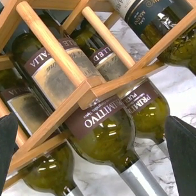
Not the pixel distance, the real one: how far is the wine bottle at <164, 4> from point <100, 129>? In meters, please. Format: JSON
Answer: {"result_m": 0.17}
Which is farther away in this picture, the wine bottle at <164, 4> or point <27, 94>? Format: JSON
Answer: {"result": "point <27, 94>"}
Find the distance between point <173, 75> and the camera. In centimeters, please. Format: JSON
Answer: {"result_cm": 47}
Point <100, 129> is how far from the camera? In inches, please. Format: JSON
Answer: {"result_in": 10}
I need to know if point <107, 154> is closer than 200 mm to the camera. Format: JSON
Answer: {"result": false}
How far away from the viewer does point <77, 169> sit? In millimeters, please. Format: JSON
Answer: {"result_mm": 417}
